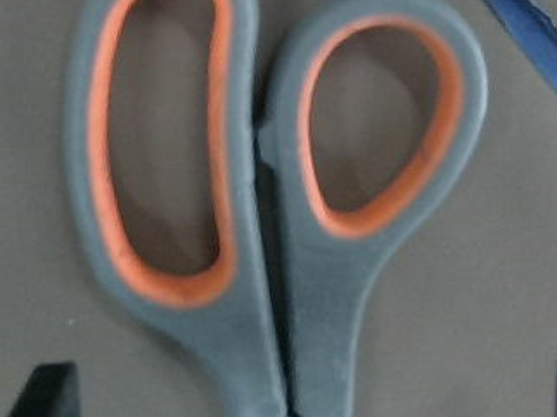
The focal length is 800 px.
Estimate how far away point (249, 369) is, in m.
0.156
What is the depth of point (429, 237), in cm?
16.4
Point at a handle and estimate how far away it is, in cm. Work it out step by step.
Pixel: (217, 310)
Endpoints: (73, 210), (253, 197)
Apparent size = √((253 - 73)² + (210 - 197)²) = 180 px
True size ≈ 3.4 cm
Distance from the camera = focal length × true size / apparent size = 800 × 3.4 / 180 = 15.1 cm
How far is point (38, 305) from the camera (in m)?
0.159
